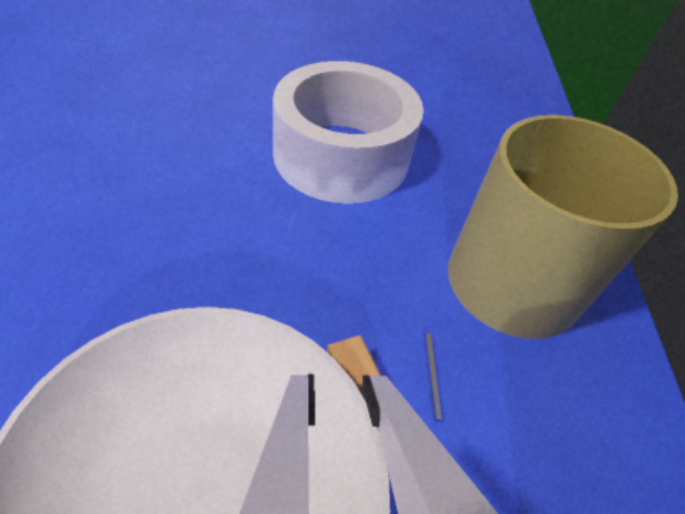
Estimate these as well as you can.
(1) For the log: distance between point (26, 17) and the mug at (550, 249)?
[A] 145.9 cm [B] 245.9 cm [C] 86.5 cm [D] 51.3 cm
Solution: [D] 51.3 cm
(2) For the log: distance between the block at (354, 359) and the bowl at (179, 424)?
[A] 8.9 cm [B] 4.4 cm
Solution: [A] 8.9 cm
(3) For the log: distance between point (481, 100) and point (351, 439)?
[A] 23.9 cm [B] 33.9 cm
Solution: [B] 33.9 cm
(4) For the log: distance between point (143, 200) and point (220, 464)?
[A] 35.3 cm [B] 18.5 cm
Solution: [B] 18.5 cm
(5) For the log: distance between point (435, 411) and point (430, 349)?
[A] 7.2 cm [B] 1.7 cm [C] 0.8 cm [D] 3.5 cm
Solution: [D] 3.5 cm
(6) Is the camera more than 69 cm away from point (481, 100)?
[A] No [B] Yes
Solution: [A] No
